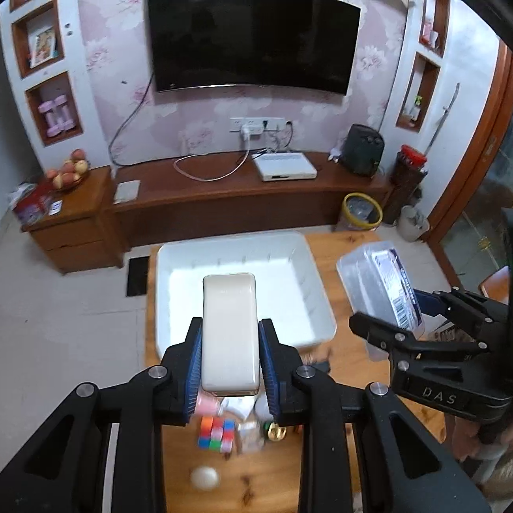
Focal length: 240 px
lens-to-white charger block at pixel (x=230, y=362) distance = 94 mm
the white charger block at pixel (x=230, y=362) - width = 24 mm
